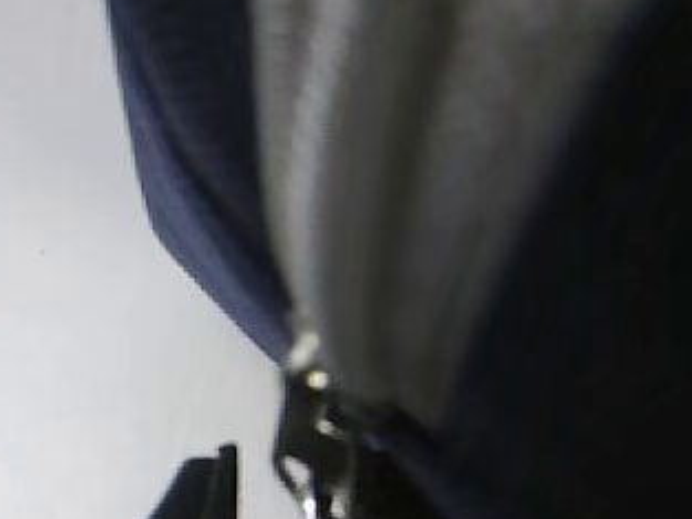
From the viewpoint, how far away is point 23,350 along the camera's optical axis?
0.191 metres

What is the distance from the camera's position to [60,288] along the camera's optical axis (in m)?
0.196

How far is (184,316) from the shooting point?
19.5cm

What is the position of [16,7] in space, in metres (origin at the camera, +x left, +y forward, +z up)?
(0.068, 0.225, 0.052)

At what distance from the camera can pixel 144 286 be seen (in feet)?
0.647

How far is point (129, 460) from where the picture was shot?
182mm

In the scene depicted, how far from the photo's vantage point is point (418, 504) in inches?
4.02

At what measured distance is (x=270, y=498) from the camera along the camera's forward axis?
0.582 ft

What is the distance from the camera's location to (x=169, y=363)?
19.1 cm

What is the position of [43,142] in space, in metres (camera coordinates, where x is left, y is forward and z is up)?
(0.059, 0.210, 0.023)

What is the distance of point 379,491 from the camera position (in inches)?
4.09
